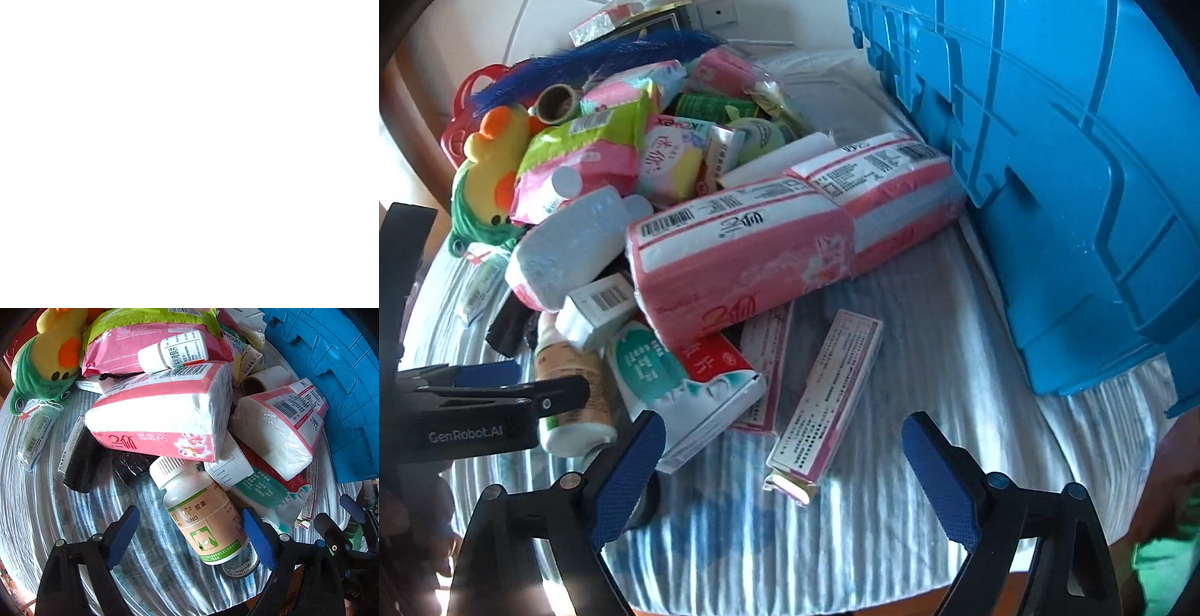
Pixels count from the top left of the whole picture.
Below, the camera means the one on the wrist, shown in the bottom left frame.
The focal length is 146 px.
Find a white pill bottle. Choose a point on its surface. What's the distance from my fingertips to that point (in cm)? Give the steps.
Where the fingertips would meet: at (189, 506), depth ≈ 13.1 cm
White pill bottle: at (201, 511), depth ≈ 10.3 cm
Ahead = object depth − fingertip depth = 10.3 − 13.1 = -2.8 cm
Right of the fingertips ≈ 0.9 cm
Down from the fingertips ≈ -0.3 cm
Distance = √(ahead² + right² + down²) = √((-2.8)² + 0.9² + (-0.3)²) = 3.0 cm
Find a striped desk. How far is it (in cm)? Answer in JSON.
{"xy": [71, 521], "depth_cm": 12.7}
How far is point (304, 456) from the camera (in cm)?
9.4
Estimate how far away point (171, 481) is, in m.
0.114
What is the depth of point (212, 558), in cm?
10.0
